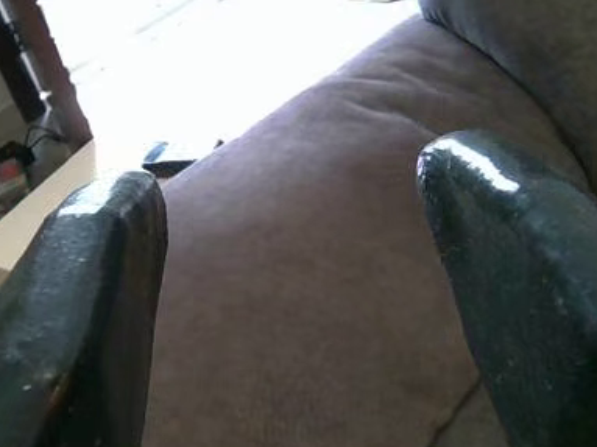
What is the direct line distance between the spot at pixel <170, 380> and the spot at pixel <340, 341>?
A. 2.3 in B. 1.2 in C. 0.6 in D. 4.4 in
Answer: D
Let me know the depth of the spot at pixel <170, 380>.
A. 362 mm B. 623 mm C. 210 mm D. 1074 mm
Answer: A
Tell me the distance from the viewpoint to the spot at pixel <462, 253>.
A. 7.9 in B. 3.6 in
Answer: B
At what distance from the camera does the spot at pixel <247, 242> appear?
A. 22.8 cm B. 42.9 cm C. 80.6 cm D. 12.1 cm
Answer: B
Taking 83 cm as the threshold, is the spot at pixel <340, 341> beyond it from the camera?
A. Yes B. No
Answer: B
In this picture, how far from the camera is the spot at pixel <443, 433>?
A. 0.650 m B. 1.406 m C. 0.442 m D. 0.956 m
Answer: C
